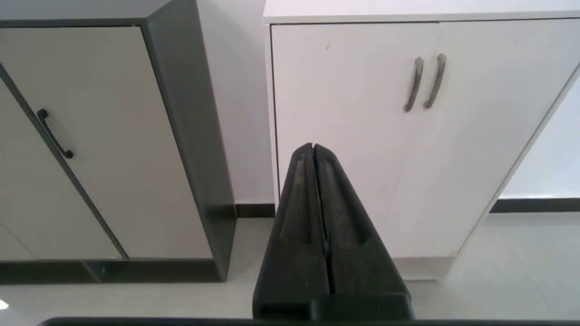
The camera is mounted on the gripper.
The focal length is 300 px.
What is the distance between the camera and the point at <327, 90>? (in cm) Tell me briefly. Estimated at 46.8cm.
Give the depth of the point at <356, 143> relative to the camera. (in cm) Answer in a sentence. The point at <356, 143> sits about 53.3cm away.
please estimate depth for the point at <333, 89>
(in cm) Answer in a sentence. The point at <333, 89> sits about 46.6cm away.
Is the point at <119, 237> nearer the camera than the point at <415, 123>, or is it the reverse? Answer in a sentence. The nearer one is the point at <415, 123>.
